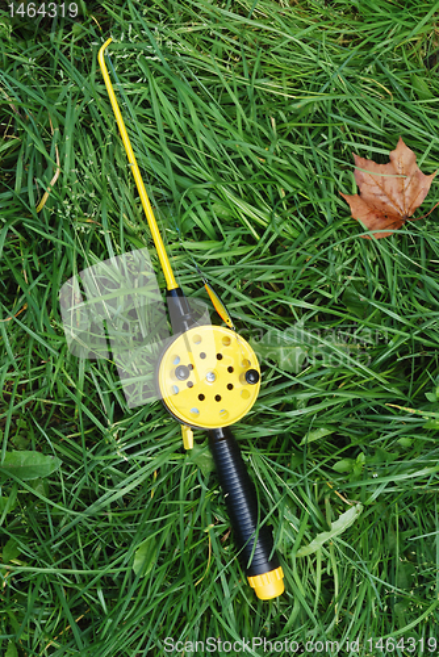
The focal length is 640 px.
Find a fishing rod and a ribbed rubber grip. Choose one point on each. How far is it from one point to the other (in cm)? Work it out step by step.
Fishing rod: at (208, 393), depth ~ 43.8 cm
Ribbed rubber grip: at (242, 505), depth ~ 44.1 cm
Difference in the image plane ~ 8.1 cm
Depth difference = 44.1 - 43.8 = 0.3 cm
Straight-line distance = sqrt(difference in the image plane**2 + depth difference**2) = sqrt(8.1**2 + 0.3**2) = 8.1 cm
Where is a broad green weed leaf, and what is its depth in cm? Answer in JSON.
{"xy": [333, 531], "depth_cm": 45.0}
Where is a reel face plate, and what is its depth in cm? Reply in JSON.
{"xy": [208, 377], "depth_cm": 43.8}
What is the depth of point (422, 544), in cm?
46.4
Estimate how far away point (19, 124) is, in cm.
46.6
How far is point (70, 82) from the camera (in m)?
0.47
